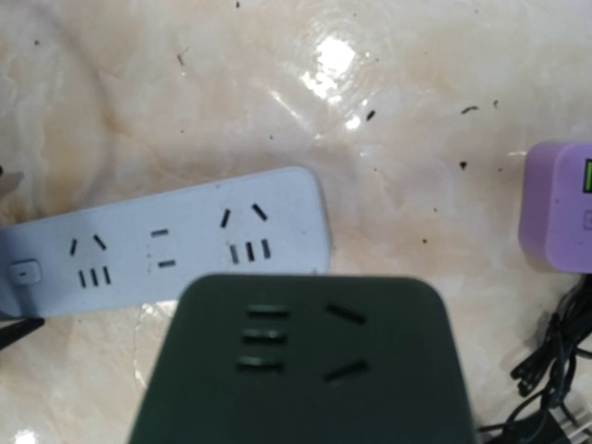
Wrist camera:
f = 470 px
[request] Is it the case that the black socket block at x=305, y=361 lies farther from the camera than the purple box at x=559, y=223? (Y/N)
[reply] N
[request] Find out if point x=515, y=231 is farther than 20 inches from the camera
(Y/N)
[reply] N
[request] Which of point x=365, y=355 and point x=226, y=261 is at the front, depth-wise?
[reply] point x=365, y=355
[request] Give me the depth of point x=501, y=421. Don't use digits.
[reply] eight inches
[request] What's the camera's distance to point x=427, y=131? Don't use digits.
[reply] eight inches
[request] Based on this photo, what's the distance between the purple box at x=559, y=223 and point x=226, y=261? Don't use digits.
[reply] five inches
